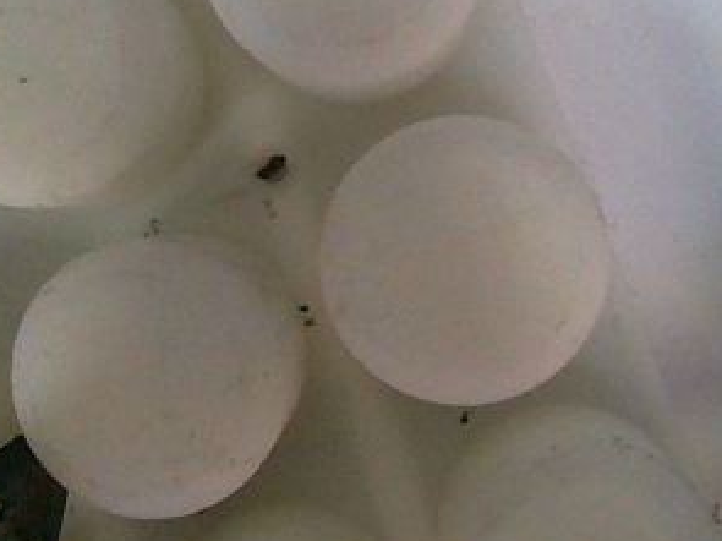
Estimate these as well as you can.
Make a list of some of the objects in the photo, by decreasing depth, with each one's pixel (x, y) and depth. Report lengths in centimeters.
1. white round candle: [152, 375]; 8.5 cm
2. white round candle: [463, 260]; 8.2 cm

